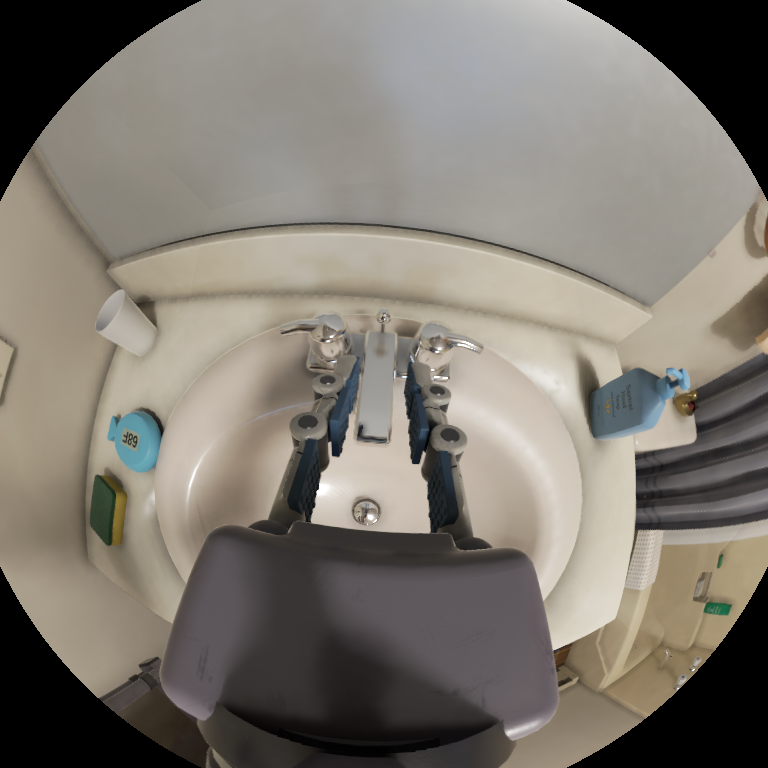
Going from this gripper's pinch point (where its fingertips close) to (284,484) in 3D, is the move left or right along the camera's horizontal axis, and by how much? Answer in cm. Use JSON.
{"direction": "left", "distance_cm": 2.9}

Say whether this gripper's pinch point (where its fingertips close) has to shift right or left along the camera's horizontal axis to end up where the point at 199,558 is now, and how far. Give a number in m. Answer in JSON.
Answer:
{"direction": "left", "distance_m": 0.037}

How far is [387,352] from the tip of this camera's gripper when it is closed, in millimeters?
114

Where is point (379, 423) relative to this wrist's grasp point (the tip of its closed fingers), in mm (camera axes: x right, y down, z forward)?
(-3, 29, 75)

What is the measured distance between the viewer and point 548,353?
32.4cm

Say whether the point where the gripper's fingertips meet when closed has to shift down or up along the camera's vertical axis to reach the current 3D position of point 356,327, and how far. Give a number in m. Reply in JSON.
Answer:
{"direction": "up", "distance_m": 0.072}

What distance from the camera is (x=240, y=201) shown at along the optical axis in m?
0.195

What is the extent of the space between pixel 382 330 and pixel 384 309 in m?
0.031

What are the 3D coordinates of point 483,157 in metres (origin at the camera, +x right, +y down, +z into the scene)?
(0.085, -0.194, 0.146)

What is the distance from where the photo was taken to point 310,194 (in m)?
0.199

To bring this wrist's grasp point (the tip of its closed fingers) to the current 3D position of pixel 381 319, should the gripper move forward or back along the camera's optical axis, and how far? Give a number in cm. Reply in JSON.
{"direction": "forward", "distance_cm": 8.8}

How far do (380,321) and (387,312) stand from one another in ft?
0.035

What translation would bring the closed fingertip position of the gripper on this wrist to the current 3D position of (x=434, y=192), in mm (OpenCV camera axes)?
(49, -185, 51)

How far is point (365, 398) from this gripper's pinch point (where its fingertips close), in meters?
0.086

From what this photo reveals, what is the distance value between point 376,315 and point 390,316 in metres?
0.013

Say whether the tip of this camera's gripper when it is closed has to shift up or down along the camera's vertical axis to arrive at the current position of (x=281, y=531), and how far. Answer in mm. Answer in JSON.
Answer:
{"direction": "down", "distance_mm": 35}

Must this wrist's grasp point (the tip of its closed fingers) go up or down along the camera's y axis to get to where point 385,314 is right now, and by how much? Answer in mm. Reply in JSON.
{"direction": "up", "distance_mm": 67}

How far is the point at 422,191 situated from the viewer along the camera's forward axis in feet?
0.630

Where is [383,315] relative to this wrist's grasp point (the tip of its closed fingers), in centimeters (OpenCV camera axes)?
(0.1, -6.6, 8.6)

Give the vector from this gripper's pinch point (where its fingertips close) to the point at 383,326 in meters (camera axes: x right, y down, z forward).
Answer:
(0.001, -0.061, 0.108)
